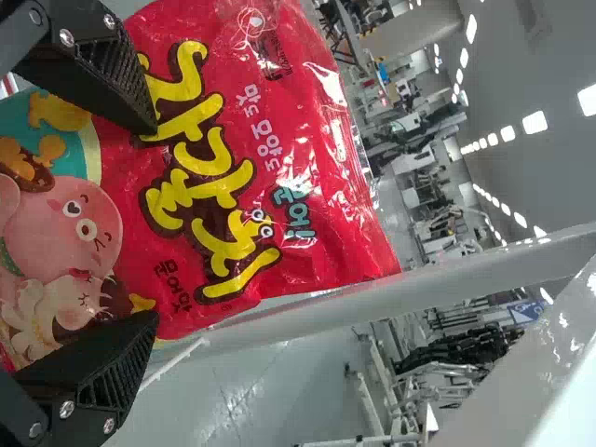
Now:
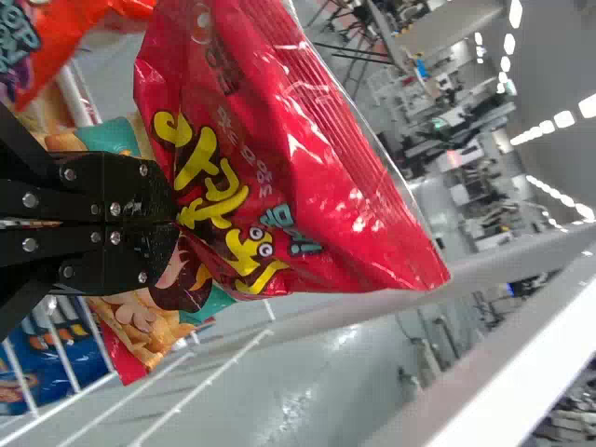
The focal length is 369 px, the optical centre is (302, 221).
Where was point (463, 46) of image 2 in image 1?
[422, 55]
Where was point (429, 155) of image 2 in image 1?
[385, 157]
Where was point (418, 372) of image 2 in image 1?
[363, 368]
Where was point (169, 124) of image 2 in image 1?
moved
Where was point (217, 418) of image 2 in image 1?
[157, 415]
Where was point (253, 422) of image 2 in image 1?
[196, 419]
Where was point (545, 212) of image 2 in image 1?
[486, 219]
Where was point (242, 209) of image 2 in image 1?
moved
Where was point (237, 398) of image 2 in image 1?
[180, 394]
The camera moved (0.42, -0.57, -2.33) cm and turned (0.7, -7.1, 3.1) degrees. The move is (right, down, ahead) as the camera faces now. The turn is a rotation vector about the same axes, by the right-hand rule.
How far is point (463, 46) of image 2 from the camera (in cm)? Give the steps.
In image 1: (422, 55)
Lens distortion: small
Corrected for the turn = (422, 55) rotated by (-0.7, 7.1, -3.1) degrees = (464, 45)
Disparity in x = 464 − 463 = 1 px, too small to triangulate
Estimated depth ≈ 539.8 cm
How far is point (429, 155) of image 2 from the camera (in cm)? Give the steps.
In image 1: (385, 157)
Lens distortion: small
Corrected for the turn = (385, 157) rotated by (-0.7, 7.1, -3.1) degrees = (431, 154)
Disparity in x = 431 − 429 = 2 px, too small to triangulate
Estimated depth ≈ 412.2 cm
